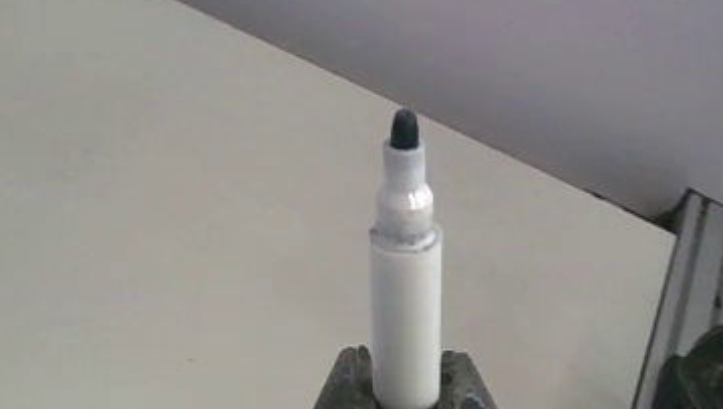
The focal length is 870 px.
Q1. What distance is the point at (379, 266) from the camera at? Use cm. Round it.
A1. 10 cm

Q2. Relative to the camera, is the point at (450, 83) farther off than the point at (119, 268)? Answer yes or no.
A2. yes

Q3. Please tell me the depth of the point at (109, 123) as seen from the camera. Use cm. Round it.
A3. 70 cm

Q4. What depth does the camera see the point at (198, 168) at? Use cm. Round it.
A4. 69 cm

